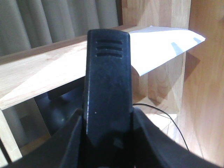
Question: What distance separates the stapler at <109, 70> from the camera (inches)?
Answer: 4.4in

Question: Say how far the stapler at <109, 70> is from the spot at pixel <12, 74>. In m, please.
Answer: 0.334m

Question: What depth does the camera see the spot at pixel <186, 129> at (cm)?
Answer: 85.1cm

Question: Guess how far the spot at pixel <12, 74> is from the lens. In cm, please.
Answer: 37.4cm

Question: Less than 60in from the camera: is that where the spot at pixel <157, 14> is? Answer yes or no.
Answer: Yes

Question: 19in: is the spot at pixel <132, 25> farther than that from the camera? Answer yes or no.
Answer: Yes

